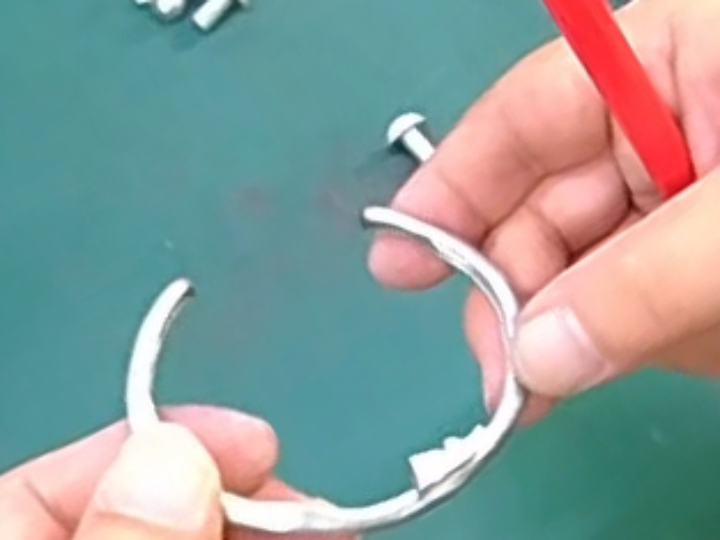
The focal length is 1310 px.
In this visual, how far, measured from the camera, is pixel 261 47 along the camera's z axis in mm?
400

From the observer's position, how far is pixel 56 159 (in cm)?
40.1

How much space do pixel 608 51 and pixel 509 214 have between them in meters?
0.048

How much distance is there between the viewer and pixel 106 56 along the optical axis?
0.412 meters

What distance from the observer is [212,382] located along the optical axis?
359mm

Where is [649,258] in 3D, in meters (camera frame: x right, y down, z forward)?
(0.048, -0.002, 0.213)

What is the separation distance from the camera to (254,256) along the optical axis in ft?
1.225

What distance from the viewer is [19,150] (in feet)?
1.325

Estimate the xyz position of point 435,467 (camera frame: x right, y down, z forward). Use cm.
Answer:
(1.3, 3.2, 21.6)

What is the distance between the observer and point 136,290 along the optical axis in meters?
0.377

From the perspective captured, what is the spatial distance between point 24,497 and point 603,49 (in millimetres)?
115

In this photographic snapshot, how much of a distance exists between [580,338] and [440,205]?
1.64 inches

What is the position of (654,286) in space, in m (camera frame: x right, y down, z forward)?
(0.048, 0.003, 0.211)

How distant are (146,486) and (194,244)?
17.8 cm

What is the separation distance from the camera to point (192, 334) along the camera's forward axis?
0.365 meters

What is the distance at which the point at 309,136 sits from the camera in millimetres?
383

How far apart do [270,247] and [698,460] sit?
13.1 centimetres
